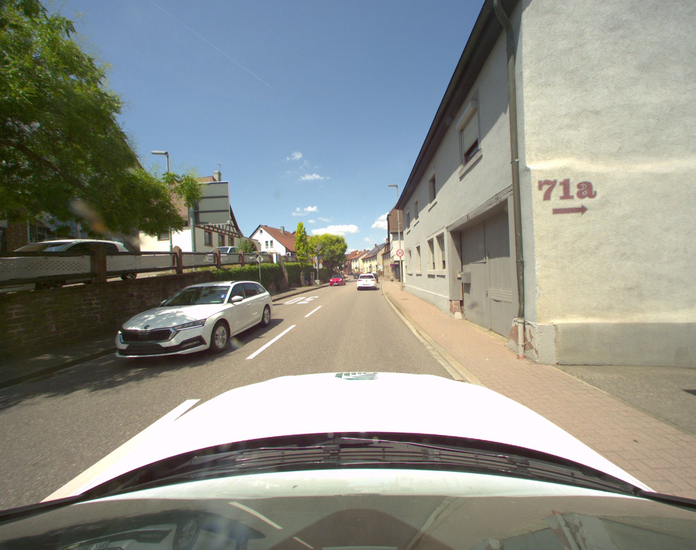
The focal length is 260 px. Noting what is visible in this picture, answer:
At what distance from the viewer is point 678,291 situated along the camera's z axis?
13.6ft

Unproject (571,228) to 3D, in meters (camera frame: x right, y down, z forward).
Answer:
(3.53, -0.71, 4.21)

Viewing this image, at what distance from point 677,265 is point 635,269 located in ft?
2.08

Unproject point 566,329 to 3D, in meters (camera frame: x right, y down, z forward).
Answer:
(3.42, 0.88, 4.16)

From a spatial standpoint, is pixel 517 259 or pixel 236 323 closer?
pixel 517 259

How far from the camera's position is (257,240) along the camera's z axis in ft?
132

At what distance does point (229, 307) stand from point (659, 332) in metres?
7.86

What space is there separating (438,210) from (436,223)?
1.59 ft

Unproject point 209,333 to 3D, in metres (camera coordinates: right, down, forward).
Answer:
(-2.91, 1.21, 5.27)

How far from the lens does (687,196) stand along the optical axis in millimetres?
4140

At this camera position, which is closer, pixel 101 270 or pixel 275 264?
pixel 101 270

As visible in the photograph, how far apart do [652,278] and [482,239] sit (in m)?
3.17

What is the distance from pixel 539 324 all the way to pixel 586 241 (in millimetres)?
1503

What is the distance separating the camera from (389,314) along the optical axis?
31.8ft

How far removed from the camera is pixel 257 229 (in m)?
49.9

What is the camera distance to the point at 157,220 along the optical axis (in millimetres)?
7759

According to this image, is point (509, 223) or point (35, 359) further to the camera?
point (35, 359)

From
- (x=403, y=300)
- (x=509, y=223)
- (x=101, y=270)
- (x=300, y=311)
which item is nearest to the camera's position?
(x=509, y=223)

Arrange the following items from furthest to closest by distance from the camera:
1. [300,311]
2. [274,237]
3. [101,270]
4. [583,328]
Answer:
[274,237]
[300,311]
[101,270]
[583,328]

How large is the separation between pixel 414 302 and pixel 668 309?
26.2 ft

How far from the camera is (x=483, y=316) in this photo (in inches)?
274

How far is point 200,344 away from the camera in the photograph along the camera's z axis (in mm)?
5108

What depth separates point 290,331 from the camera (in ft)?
23.0
